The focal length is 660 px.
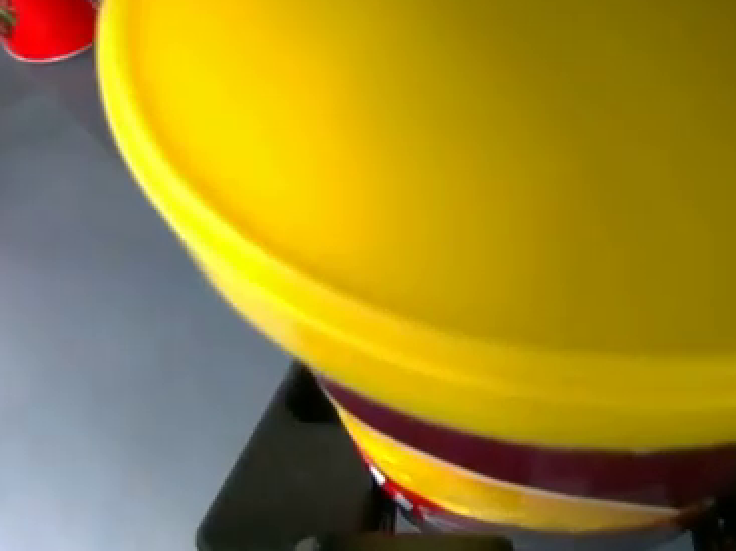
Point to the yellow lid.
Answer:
(618, 151)

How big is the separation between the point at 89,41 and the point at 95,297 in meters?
0.16

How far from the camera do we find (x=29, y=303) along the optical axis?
31.2 centimetres

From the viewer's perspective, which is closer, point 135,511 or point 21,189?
point 135,511

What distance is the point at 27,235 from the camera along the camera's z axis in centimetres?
33.3

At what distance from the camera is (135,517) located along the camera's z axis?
0.25 metres

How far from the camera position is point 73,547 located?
0.25 metres

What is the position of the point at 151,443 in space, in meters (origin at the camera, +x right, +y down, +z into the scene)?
(-0.079, 0.063, 0.267)

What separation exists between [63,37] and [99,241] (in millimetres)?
129

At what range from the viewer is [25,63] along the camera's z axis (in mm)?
399

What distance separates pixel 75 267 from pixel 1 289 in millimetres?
32

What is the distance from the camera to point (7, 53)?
0.41m

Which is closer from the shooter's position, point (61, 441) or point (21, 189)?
point (61, 441)

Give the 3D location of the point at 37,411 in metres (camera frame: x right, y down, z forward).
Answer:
(-0.126, 0.053, 0.284)

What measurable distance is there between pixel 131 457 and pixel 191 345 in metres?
0.05

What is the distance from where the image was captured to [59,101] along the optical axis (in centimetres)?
37.7

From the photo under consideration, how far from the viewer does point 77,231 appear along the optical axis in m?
0.33
